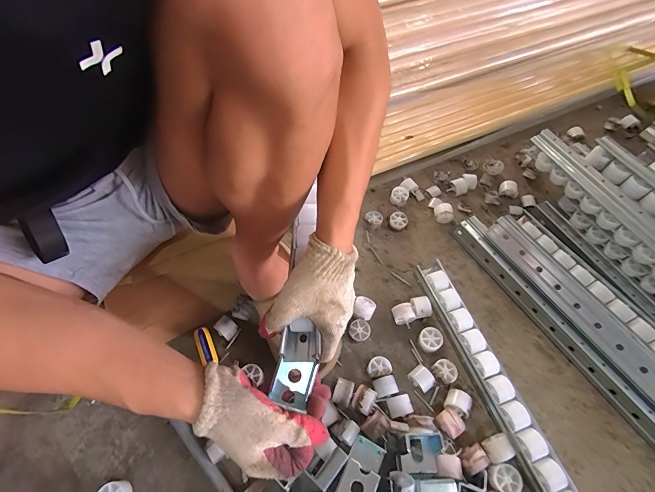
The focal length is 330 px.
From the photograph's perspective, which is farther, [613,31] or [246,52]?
[613,31]

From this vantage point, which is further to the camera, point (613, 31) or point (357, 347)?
point (613, 31)

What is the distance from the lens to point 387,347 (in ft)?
1.750

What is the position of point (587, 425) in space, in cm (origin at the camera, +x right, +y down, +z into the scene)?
(38.0, 26.1, 47.7)

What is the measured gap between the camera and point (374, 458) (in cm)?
45.4

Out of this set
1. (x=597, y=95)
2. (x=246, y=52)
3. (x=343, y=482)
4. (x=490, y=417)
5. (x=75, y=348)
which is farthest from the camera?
(x=597, y=95)

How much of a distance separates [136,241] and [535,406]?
63.5 cm

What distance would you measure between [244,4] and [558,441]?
62.4 cm

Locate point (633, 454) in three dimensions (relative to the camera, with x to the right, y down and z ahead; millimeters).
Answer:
(428, 291, 457)

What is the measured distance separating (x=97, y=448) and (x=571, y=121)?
115.1 centimetres

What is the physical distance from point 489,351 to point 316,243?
338 millimetres

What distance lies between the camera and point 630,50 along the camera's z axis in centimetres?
96.4

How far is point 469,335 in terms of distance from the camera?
50.3 cm

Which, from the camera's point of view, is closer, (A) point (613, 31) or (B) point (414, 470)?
(B) point (414, 470)

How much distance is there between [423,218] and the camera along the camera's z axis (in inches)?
26.40

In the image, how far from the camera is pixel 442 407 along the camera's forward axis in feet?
1.608

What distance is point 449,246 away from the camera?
24.99 inches

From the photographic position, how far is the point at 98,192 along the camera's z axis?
0.390m

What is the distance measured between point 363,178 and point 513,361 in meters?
0.404

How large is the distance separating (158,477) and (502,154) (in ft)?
2.935

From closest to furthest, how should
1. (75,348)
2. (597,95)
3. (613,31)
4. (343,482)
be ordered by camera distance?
(75,348)
(343,482)
(597,95)
(613,31)

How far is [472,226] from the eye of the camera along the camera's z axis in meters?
0.607

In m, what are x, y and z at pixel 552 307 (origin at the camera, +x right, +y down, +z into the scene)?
(0.362, 0.098, 0.525)
